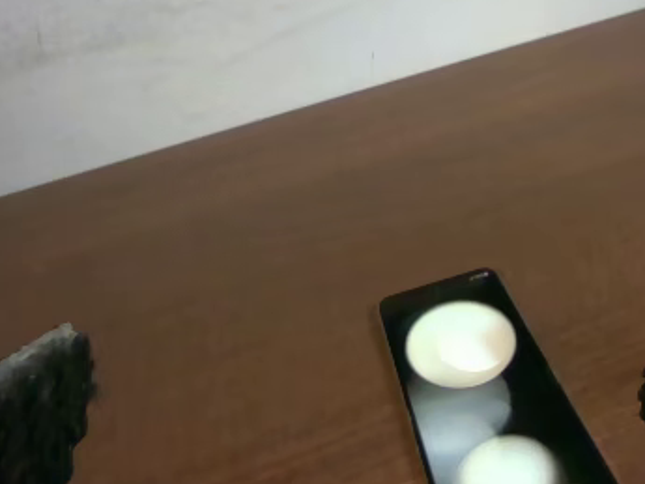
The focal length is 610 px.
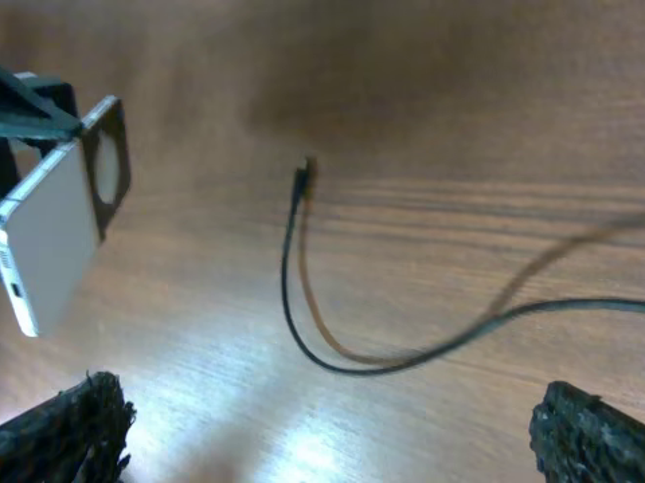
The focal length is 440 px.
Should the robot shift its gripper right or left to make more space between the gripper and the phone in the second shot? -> right
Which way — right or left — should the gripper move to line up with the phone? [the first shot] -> right
